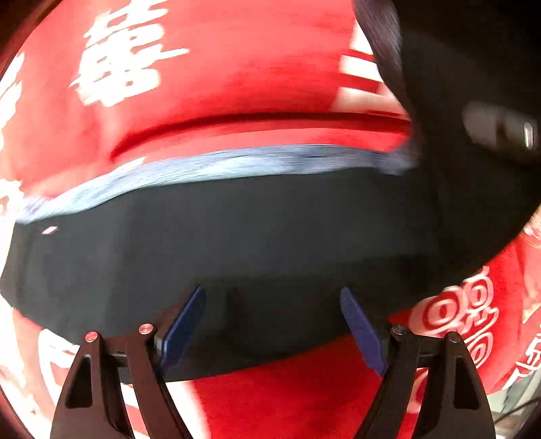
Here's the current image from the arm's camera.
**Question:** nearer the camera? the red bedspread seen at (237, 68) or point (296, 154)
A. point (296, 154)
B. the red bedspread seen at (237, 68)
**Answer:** B.

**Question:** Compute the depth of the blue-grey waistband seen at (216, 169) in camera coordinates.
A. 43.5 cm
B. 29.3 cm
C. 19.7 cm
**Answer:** C.

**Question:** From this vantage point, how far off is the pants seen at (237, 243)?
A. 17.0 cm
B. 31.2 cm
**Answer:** A.

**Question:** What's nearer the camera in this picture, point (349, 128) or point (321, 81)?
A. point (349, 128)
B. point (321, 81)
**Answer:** B.

